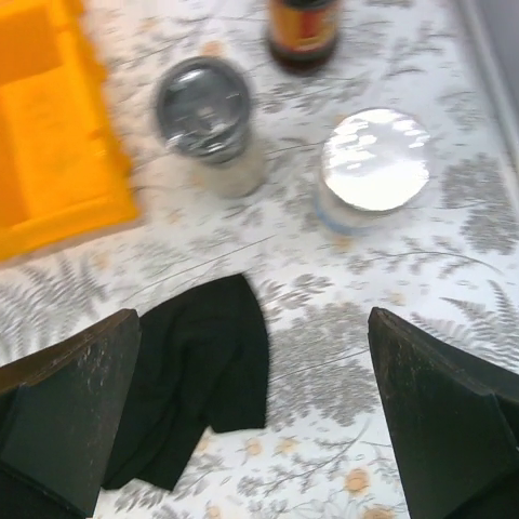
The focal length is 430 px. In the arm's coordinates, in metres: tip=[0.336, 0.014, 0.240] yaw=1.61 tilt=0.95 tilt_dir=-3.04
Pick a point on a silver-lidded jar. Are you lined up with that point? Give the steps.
Silver-lidded jar: at (375, 156)
Where the gripper would land if lowered straight down: (279, 305)
Error right in the image ≈ 0.058 m
Error up in the image ≈ 0.083 m
Image right, in the arm's axes = (cos(yaw), sin(yaw)) = (cos(1.61), sin(1.61)) = (-0.039, 0.999)
Image up, in the arm's axes = (-sin(yaw), cos(yaw)) = (-0.999, -0.039)
Move = error right × image right + error up × image up = 0.058 × (-0.039, 0.999) + 0.083 × (-0.999, -0.039) = (-0.085, 0.055) m
Target = tip + move = (0.336, 0.014) + (-0.085, 0.055) = (0.251, 0.069) m
Distance to move = √((-0.085)² + 0.055²) = 0.101 m
Lined up (within 0.02 m)? 0.101 ≥ 0.02, so no
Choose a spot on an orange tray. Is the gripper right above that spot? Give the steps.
Orange tray: at (20, 164)
Where the gripper would land if lowered straight down: (279, 305)
Error right in the image ≈ -0.242 m
Error up in the image ≈ 0.132 m
Image right, in the arm's axes = (cos(yaw), sin(yaw)) = (cos(1.61), sin(1.61)) = (-0.039, 0.999)
Image up, in the arm's axes = (-sin(yaw), cos(yaw)) = (-0.999, -0.039)
Move = error right × image right + error up × image up = -0.242 × (-0.039, 0.999) + 0.132 × (-0.999, -0.039) = (-0.122, -0.247) m
Target = tip + move = (0.336, 0.014) + (-0.122, -0.247) = (0.214, -0.233) m
Distance to move = √((-0.122)² + (-0.247)²) = 0.275 m
Lined up (within 0.02 m)? 0.275 ≥ 0.02, so no
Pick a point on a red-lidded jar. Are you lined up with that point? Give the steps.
Red-lidded jar: at (303, 26)
Where the gripper would land if lowered straight down: (279, 305)
Error right in the image ≈ 0.022 m
Error up in the image ≈ 0.204 m
Image right, in the arm's axes = (cos(yaw), sin(yaw)) = (cos(1.61), sin(1.61)) = (-0.039, 0.999)
Image up, in the arm's axes = (-sin(yaw), cos(yaw)) = (-0.999, -0.039)
Move = error right × image right + error up × image up = 0.022 × (-0.039, 0.999) + 0.204 × (-0.999, -0.039) = (-0.205, 0.014) m
Target = tip + move = (0.336, 0.014) + (-0.205, 0.014) = (0.131, 0.028) m
Distance to move = √((-0.205)² + 0.014²) = 0.205 m
Lined up (within 0.02 m)? 0.205 ≥ 0.02, so no
